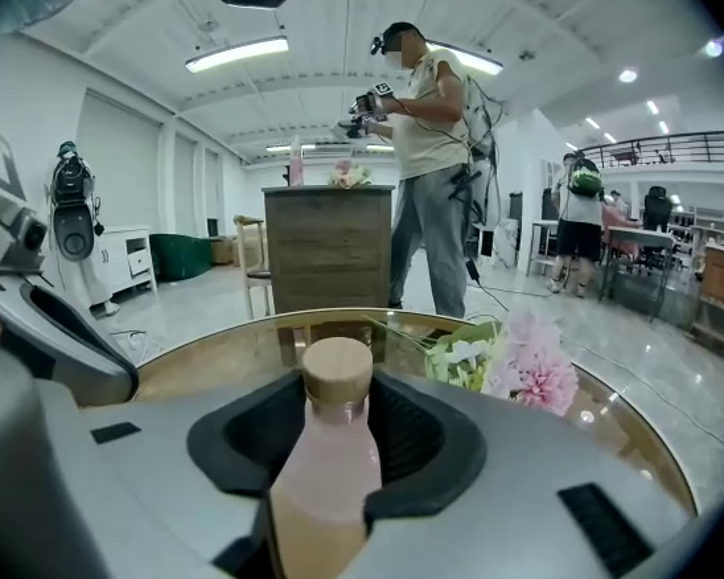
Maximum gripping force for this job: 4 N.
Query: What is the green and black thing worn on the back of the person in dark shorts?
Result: A backpack
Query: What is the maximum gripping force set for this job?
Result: The maximum gripping force is 4 N.
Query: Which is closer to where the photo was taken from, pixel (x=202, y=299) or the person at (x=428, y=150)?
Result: the person at (x=428, y=150)
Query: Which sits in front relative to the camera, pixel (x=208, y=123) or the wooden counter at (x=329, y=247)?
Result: the wooden counter at (x=329, y=247)
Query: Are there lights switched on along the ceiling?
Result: Yes, several are on.
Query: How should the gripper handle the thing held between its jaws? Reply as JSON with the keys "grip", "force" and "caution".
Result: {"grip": "around the body, below the cap", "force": "gentle but firm", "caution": "keep it upright and set it down softly"}
